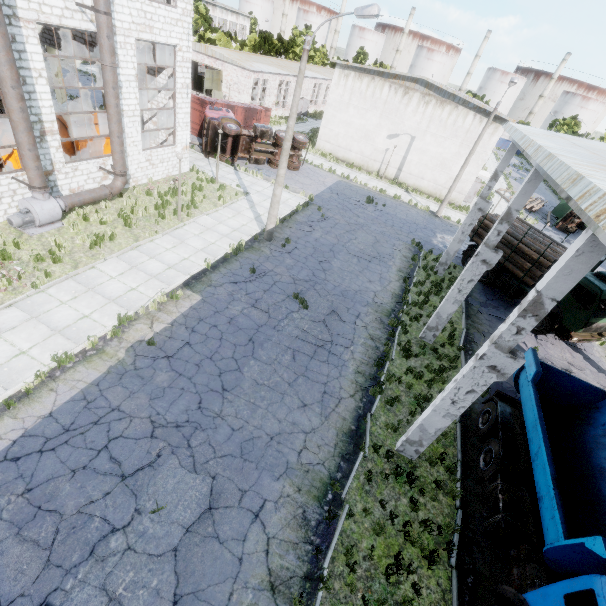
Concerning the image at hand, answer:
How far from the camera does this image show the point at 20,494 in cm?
686

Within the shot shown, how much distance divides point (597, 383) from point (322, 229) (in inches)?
644

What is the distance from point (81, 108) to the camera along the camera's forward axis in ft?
88.2

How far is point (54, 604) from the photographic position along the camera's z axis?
578 cm

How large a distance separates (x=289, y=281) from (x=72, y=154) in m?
14.0

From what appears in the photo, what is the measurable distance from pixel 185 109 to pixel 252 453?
20.3 metres

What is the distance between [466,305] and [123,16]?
21640mm

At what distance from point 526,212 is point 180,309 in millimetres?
42101

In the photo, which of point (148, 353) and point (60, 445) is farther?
point (148, 353)

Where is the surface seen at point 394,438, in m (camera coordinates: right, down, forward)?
(2.93, 4.35, 10.21)

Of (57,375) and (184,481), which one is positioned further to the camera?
(57,375)

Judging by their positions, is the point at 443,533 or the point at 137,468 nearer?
the point at 137,468

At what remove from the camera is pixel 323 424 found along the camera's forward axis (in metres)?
9.89

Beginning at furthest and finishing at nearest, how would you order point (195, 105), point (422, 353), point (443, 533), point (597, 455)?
point (195, 105), point (422, 353), point (597, 455), point (443, 533)

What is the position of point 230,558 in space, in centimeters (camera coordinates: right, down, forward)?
(-158, 556, 691)

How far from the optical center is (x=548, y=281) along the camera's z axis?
5841mm

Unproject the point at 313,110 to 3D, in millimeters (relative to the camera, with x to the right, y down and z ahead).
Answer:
(1760, -32397, 54231)

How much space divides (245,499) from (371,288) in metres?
11.6

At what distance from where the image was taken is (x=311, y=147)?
3621 centimetres

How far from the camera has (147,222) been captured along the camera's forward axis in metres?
16.2

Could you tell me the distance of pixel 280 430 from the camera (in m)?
9.45

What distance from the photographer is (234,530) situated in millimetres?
7311

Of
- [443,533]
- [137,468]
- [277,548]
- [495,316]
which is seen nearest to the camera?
[277,548]
